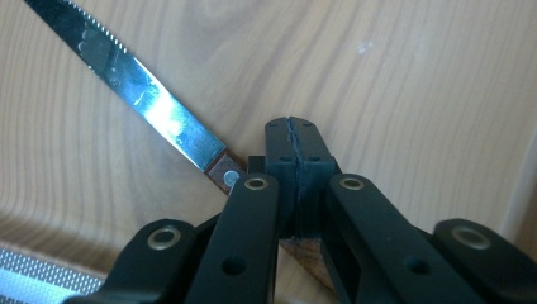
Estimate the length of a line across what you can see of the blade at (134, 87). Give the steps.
Actual size ≈ 1.5 cm
Edges: (123, 99), (150, 72)
Apparent size = √((150 - 123)² + (99 - 72)²) = 38 px
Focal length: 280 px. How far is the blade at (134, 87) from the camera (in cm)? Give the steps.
Depth = focal length · actual size / apparent size = 280 · 1.5 / 38 = 11.1 cm
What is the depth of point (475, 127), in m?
0.111
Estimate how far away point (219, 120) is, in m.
0.111
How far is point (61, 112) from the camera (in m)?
0.111
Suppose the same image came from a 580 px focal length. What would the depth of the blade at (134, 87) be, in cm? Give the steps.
Depth = focal length · actual size / apparent size = 580 · 1.5 / 38 = 22.9 cm
